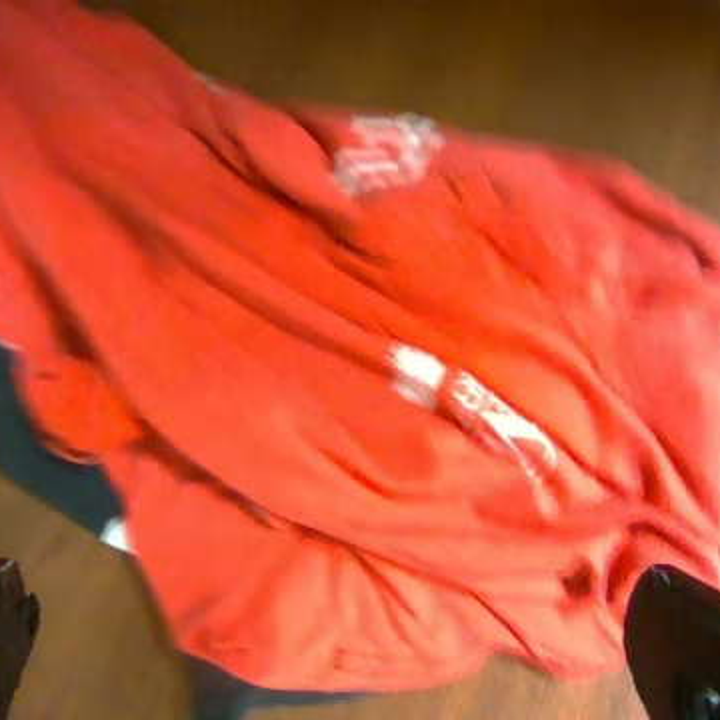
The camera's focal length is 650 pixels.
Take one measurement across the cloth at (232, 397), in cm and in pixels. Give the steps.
True size ~ 25.0 cm
Edges: (168, 614), (319, 108)
Apparent size = sqrt((319 - 168)**2 + (614 - 108)**2) = 528 px
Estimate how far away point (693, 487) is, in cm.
25.7
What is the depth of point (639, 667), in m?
0.093
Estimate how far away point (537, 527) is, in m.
0.255
